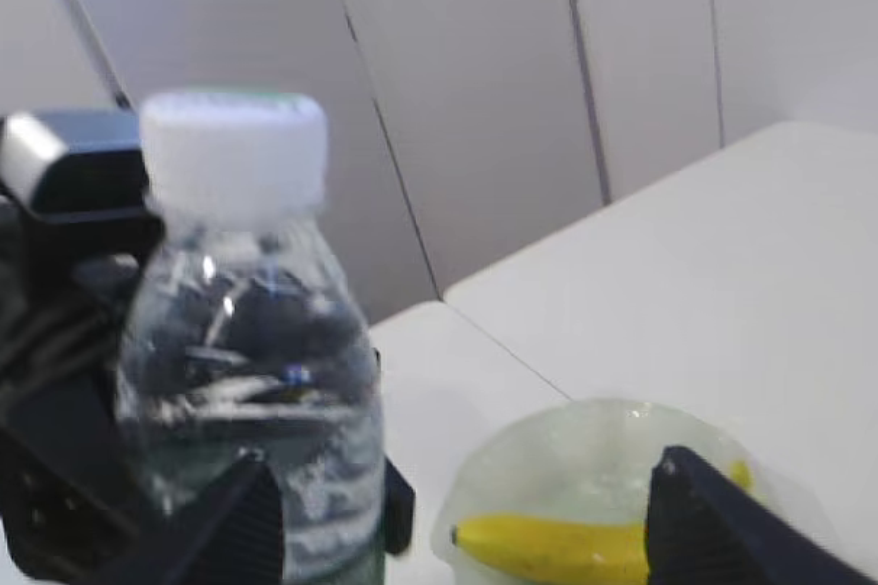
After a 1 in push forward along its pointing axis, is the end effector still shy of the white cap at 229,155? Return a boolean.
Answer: true
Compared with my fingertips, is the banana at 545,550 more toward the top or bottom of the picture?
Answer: bottom
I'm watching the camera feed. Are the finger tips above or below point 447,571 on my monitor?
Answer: above
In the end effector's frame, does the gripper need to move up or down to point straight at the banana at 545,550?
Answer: down
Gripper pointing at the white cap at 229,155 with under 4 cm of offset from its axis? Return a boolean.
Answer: false
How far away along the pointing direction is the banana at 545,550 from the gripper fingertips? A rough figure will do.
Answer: 0.26 m
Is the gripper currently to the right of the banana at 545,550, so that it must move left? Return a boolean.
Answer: false
